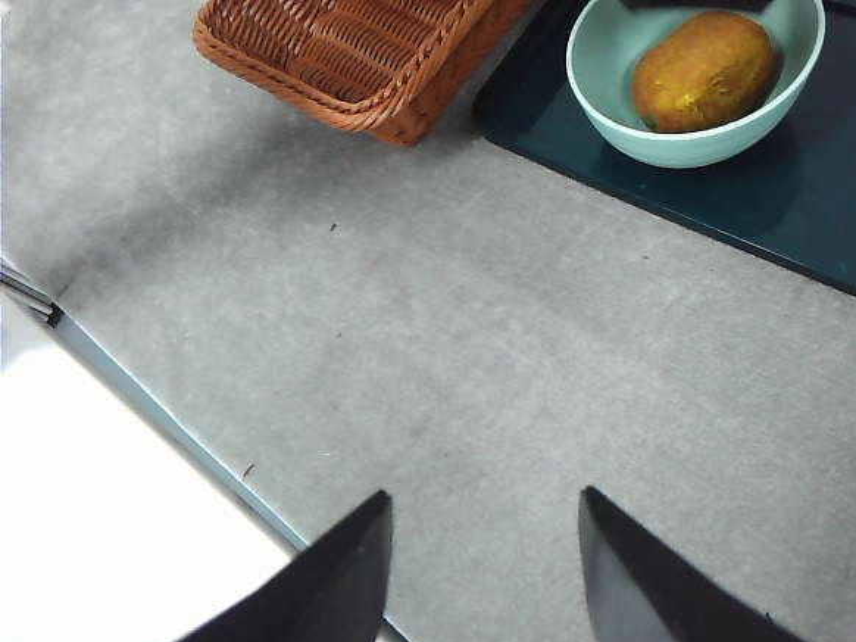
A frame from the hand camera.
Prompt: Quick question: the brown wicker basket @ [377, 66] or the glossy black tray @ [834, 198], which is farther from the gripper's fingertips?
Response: The brown wicker basket.

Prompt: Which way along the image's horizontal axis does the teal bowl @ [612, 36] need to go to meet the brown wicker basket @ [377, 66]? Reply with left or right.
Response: Left.

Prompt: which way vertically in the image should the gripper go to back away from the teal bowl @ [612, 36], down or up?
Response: Down.

